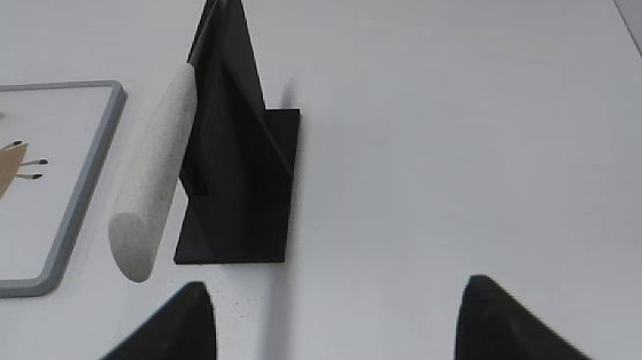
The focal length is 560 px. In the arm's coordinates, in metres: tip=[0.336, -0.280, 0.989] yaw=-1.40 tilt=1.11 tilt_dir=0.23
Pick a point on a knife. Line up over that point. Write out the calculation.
Knife: at (152, 161)
Spot straight below the gripper: below the image
Error right in the image: about -0.090 m
Error up in the image: about 0.123 m
Image right, in the arm's axes = (cos(yaw), sin(yaw)) = (cos(-1.40), sin(-1.40)) = (0.170, -0.985)
Image up, in the arm's axes = (-sin(yaw), cos(yaw)) = (0.985, 0.170)
Move = error right * image right + error up * image up = -0.090 * (0.170, -0.985) + 0.123 * (0.985, 0.170) = (0.106, 0.110) m
New position = tip + move = (0.336, -0.280) + (0.106, 0.110) = (0.442, -0.170) m
Length of the move = sqrt(0.106^2 + 0.110^2) = 0.153 m
Already lined up (within 0.02 m)? 0.153 >= 0.02, so no
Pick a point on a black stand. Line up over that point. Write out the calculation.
Black stand: at (244, 173)
Spot straight below the gripper: below the image
Error right in the image: about -0.084 m
Error up in the image: about 0.218 m
Image right, in the arm's axes = (cos(yaw), sin(yaw)) = (cos(-1.40), sin(-1.40)) = (0.170, -0.985)
Image up, in the arm's axes = (-sin(yaw), cos(yaw)) = (0.985, 0.170)
Move = error right * image right + error up * image up = -0.084 * (0.170, -0.985) + 0.218 * (0.985, 0.170) = (0.200, 0.120) m
New position = tip + move = (0.336, -0.280) + (0.200, 0.120) = (0.536, -0.160) m
Length of the move = sqrt(0.200^2 + 0.120^2) = 0.233 m
Already lined up (within 0.02 m)? 0.233 >= 0.02, so no
